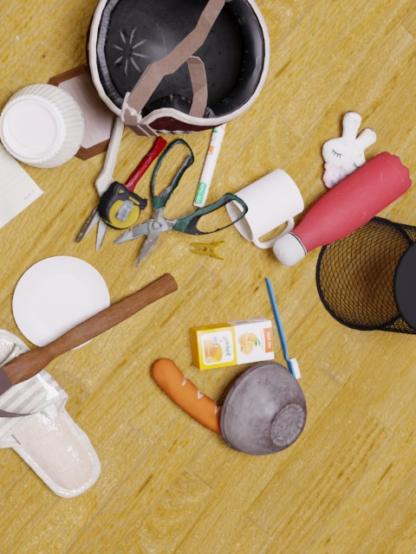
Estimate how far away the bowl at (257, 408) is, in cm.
116.7
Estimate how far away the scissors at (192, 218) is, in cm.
114.5
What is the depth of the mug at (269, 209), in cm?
118.5
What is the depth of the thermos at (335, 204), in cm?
119.0
